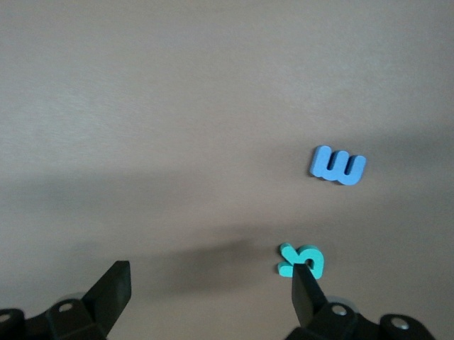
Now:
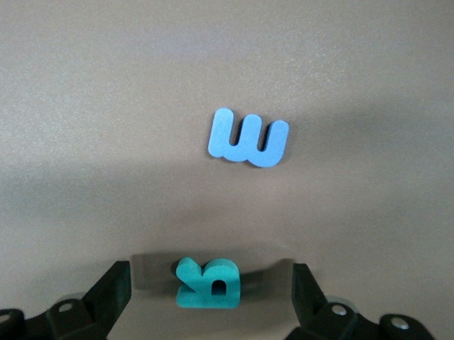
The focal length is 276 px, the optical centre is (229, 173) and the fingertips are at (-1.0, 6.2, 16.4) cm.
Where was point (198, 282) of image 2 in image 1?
[296, 259]
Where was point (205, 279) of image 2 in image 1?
[300, 258]
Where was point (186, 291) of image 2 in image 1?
[286, 265]
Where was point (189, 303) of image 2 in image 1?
[287, 273]
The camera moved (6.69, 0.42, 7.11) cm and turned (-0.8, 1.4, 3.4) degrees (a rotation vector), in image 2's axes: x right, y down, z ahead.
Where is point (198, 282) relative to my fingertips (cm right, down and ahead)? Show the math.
Same point in image 1: (296, 259)
Lens distortion: small
Corrected for the turn = (296, 259) rotated by (0.8, -1.4, -3.4) degrees = (293, 250)
Disparity in x = 293 - 198 = 95 px
Pixels from centre = 293 - 229 = 64 px
Depth = (focal length × move right - pixels from centre × move ahead) / disparity = (276 × 6.69 - 64 × 7.11) / 95 = (1846.44 - 455.04) / 95 = 1391.4 / 95 = 14.6 cm
Right of the camera = (x - centre x) × depth / focal length = (198 - 229) × 14.6 / 276 = -1.6 cm
Down from the camera = (y - centre y) × depth / focal length = (282 - 173) × 14.6 / 276 = 5.8 cm
From the fingertips = (right, down, depth) - fingertips = (-1.6, 5.8, 14.6) - (-1.0, 6.2, 16.4) = (-0.6, -0.4, -1.8) cm
Is that point where the fingertips would close? yes
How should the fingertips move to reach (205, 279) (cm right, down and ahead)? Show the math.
Same point in image 1: (300, 258)
Lens distortion: small
Corrected for the turn = (300, 258) rotated by (0.8, -1.4, -3.4) degrees = (297, 249)
Disparity in x = 297 - 205 = 92 px
Pixels from centre = 297 - 229 = 68 px
Depth = (focal length × move right - pixels from centre × move ahead) / disparity = (276 × 6.69 - 68 × 7.11) / 92 = (1846.44 - 483.48) / 92 = 1362.96 / 92 = 14.8 cm
Right of the camera = (x - centre x) × depth / focal length = (205 - 229) × 14.8 / 276 = -1.3 cm
Down from the camera = (y - centre y) × depth / focal length = (279 - 173) × 14.8 / 276 = 5.7 cm
From the fingertips = (right, down, depth) - fingertips = (-1.3, 5.7, 14.8) - (-1.0, 6.2, 16.4) = (-0.3, -0.5, -1.6) cm
Is that point where the fingertips would close? yes
